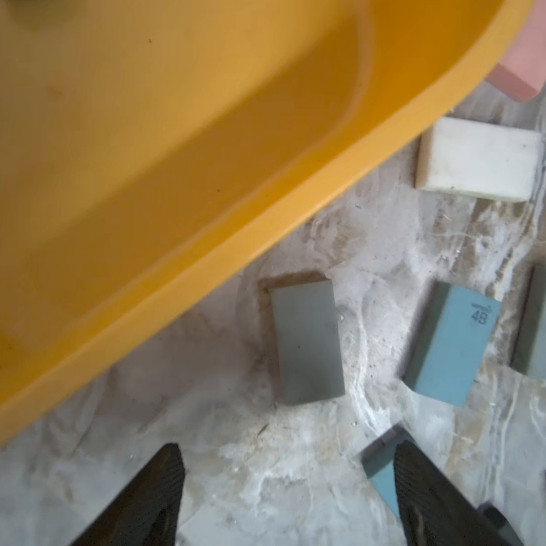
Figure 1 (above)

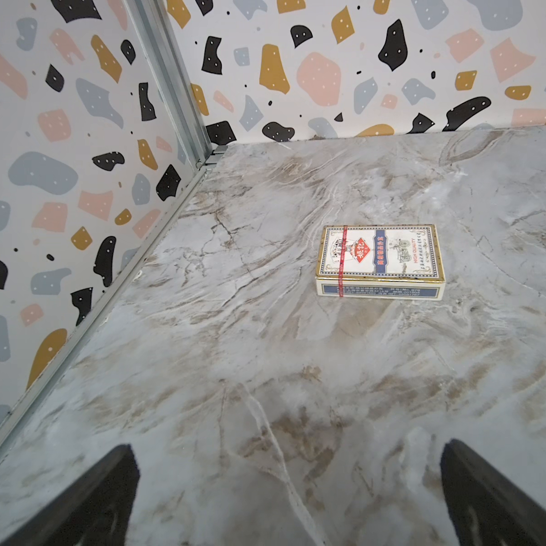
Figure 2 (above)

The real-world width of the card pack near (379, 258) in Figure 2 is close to 5.8 centimeters.
